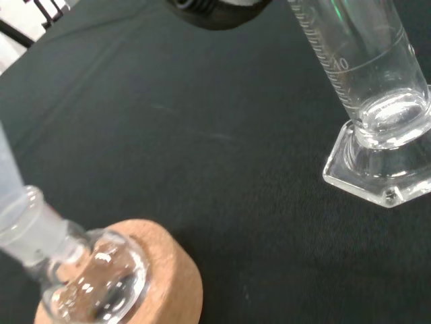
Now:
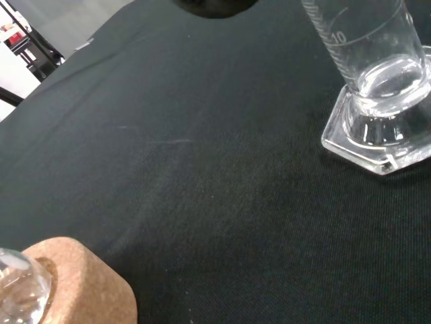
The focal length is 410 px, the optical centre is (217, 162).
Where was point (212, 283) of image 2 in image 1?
[262, 270]
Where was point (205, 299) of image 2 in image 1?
[257, 281]
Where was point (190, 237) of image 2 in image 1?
[239, 229]
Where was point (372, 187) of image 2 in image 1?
[387, 217]
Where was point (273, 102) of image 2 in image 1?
[307, 120]
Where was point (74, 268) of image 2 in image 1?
[166, 250]
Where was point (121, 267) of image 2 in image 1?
[181, 244]
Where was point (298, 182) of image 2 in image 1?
[329, 200]
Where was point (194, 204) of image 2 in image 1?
[241, 201]
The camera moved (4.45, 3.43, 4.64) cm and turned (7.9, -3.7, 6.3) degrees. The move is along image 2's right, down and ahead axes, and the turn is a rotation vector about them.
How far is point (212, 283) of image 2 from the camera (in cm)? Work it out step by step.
In image 1: (262, 270)
Lens distortion: small
Corrected for the turn = (262, 270) rotated by (-7.9, 3.7, -6.3) degrees = (307, 327)
Disparity in x = 307 - 212 = 95 px
Pixels from centre = 307 - 217 = 90 px
Depth = (focal length * move right - pixels from centre * move ahead) / disparity = (410 * 4.45 - 90 * 4.64) / 95 = (1824.5 - 417.6) / 95 = 1406.9 / 95 = 14.8 cm
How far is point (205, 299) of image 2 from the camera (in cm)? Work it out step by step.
In image 1: (257, 281)
Lens distortion: small
Corrected for the turn = (257, 281) rotated by (-7.9, 3.7, -6.3) degrees = (304, 340)
Disparity in x = 304 - 205 = 99 px
Pixels from centre = 304 - 217 = 87 px
Depth = (focal length * move right - pixels from centre * move ahead) / disparity = (410 * 4.45 - 87 * 4.64) / 99 = (1824.5 - 403.68) / 99 = 1420.82 / 99 = 14.4 cm
